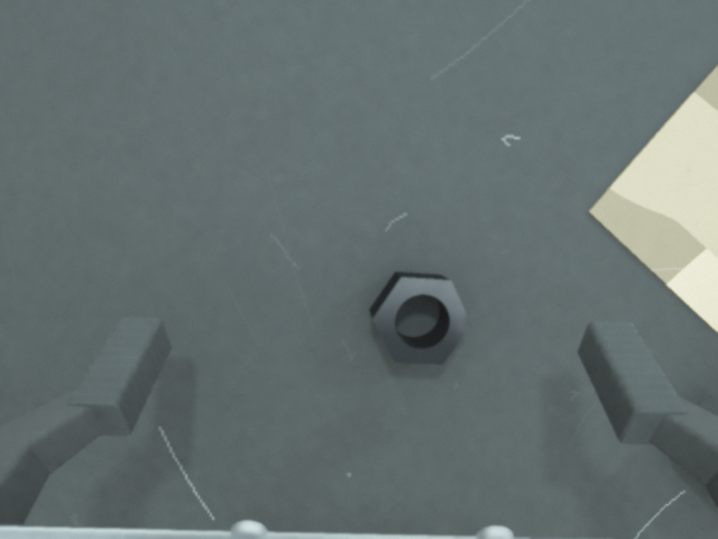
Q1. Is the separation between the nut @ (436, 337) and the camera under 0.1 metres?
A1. Nope.

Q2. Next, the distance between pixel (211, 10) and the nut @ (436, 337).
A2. ~0.118 metres.

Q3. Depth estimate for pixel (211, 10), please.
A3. ~0.138 metres.

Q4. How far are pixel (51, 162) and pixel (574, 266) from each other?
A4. ~0.166 metres.

